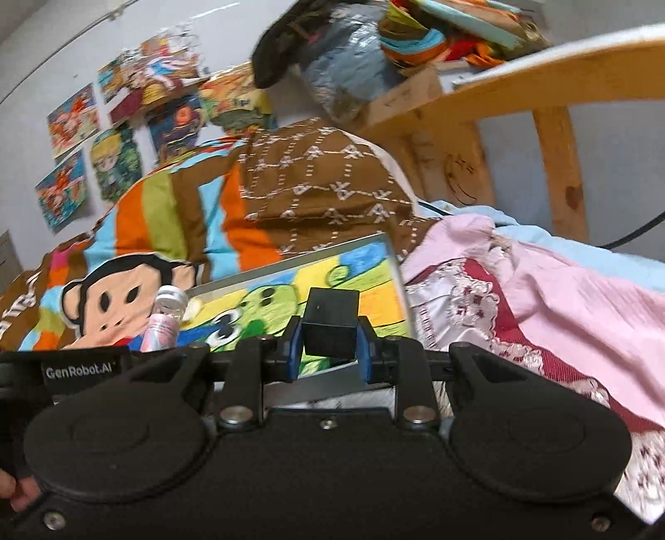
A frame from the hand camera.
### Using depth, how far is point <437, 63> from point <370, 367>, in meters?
It comes to 0.597 meters.

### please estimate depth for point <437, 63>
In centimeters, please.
About 48.8 centimeters from the camera.

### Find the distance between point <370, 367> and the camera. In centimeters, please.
It's roughly 9.3 centimeters from the lens.

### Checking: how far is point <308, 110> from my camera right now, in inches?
Approximately 45.1 inches.

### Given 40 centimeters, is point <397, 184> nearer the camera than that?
No.

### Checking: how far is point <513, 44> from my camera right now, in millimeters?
That's 434 millimeters.

